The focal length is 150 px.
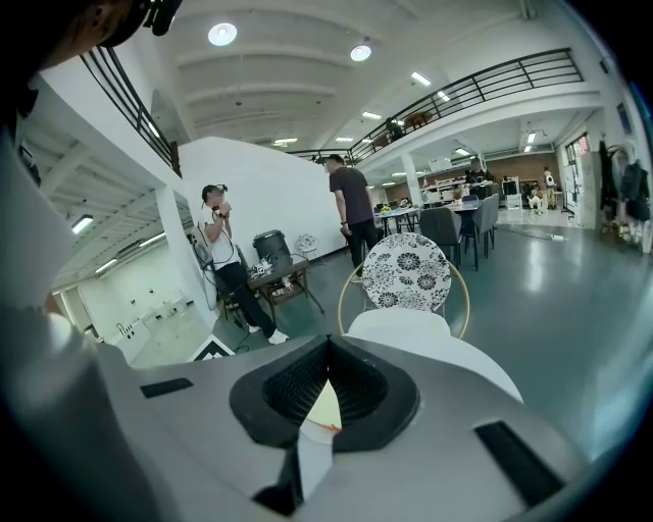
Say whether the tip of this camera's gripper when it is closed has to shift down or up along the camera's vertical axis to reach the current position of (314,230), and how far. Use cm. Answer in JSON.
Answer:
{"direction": "up", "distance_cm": 77.2}

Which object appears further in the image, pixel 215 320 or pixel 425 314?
pixel 215 320

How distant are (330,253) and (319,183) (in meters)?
1.826

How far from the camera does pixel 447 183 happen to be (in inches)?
133.33

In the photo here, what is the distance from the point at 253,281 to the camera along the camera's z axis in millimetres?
1541

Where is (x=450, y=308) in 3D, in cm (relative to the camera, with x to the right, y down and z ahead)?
(131.0, 50.7, 132.8)

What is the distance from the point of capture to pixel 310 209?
3.644 m

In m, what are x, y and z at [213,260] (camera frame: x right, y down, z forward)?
(-1.149, 0.002, 1.384)

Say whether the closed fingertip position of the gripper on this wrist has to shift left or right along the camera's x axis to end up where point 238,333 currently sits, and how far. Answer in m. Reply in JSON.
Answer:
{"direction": "left", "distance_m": 1.256}

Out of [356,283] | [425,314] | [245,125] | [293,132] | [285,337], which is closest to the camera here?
[425,314]

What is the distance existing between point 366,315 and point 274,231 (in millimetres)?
2685

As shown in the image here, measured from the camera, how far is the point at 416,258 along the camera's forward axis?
64.7 centimetres

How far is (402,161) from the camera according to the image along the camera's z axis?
4.475 m

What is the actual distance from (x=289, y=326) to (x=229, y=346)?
905mm

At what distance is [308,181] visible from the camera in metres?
3.559

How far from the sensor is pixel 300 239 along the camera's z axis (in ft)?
11.844

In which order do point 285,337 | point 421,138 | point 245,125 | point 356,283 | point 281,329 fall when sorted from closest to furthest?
point 285,337, point 281,329, point 356,283, point 421,138, point 245,125

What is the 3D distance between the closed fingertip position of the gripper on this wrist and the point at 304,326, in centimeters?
183.0

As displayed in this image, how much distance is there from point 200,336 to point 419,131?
6968 mm

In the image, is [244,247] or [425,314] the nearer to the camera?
[425,314]

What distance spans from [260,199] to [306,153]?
3.391 metres

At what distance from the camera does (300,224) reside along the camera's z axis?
357.1 cm

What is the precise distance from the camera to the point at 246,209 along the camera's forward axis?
3071 millimetres

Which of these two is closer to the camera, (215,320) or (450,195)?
(215,320)

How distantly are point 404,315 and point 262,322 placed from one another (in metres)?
1.461

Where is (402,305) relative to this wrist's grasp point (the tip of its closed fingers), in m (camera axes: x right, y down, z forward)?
(0.385, 0.170, 0.594)

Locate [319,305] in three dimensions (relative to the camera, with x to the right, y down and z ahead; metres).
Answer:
(-0.075, 0.567, 1.894)
